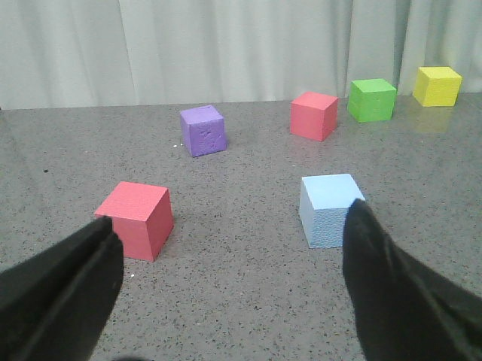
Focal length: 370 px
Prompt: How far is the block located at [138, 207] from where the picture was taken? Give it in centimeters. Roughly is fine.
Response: About 40 centimeters

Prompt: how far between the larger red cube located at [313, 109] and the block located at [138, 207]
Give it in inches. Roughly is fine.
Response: About 13 inches

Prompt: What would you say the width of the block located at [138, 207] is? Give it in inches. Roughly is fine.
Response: About 4 inches

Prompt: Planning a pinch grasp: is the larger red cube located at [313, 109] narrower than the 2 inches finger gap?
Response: No

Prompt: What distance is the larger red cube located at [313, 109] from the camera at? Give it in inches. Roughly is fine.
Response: About 24 inches

